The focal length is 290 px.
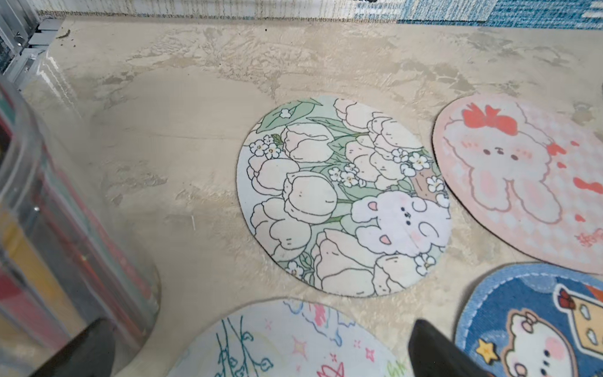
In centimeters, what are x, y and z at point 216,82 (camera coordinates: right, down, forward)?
(-8.7, -10.1, 28.2)

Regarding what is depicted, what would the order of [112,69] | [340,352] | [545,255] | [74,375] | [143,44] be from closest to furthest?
[74,375] → [340,352] → [545,255] → [112,69] → [143,44]

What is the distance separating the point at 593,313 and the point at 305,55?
0.30 metres

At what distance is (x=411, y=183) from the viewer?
255 mm

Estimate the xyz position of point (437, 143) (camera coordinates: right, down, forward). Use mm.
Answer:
(123, -40, 283)

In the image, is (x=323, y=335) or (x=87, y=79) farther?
(x=87, y=79)

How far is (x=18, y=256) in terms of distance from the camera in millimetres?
72

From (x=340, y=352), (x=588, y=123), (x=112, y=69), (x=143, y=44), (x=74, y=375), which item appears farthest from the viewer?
(x=588, y=123)

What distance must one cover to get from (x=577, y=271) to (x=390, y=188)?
139mm

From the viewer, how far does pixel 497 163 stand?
0.28 metres

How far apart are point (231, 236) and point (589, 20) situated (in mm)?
589

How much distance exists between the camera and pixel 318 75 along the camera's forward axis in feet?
1.01

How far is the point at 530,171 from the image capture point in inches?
11.10

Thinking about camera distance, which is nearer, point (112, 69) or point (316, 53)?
point (112, 69)

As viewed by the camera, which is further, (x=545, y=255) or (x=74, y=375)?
(x=545, y=255)

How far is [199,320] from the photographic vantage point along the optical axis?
0.591 ft

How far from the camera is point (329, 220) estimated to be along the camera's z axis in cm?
22.6

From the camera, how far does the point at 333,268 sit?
209 millimetres

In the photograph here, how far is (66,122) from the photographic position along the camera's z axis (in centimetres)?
23.2

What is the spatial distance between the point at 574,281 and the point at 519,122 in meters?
0.15

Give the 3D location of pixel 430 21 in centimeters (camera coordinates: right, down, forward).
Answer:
(17.6, -21.7, 41.5)

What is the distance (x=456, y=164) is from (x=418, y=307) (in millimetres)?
128

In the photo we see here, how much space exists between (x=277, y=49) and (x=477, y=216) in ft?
0.81
